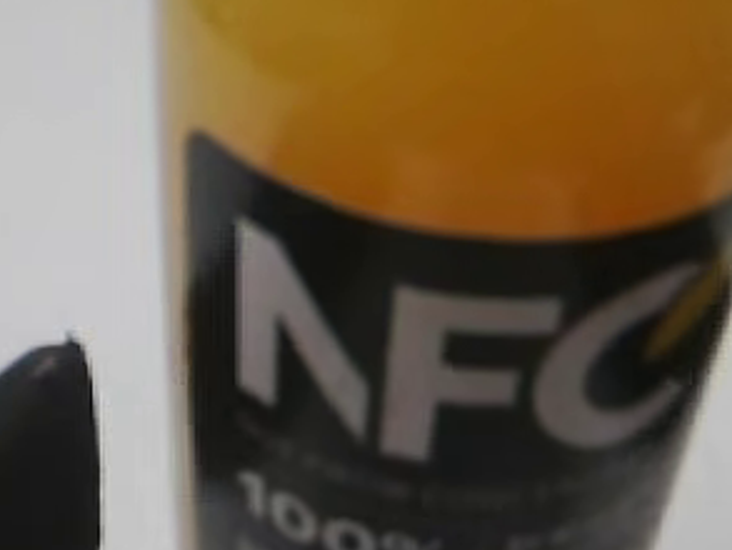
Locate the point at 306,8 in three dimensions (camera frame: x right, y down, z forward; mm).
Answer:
(-4, -17, 77)

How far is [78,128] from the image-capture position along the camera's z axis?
0.879 feet

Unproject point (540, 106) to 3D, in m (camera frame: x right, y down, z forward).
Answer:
(0.011, -0.011, 0.076)

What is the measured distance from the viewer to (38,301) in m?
0.23

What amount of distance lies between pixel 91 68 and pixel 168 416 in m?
0.10

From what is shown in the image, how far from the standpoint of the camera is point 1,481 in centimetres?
10.0

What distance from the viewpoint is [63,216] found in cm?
24.8

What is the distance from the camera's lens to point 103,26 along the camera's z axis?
11.68 inches

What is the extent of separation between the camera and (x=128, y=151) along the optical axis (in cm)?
26.4

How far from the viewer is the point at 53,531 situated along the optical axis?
0.11 metres

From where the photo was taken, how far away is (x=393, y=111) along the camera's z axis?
0.250 ft

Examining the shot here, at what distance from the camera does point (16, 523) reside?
0.340ft

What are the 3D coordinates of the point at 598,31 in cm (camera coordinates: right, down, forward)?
(1.5, -1.5, 7.6)
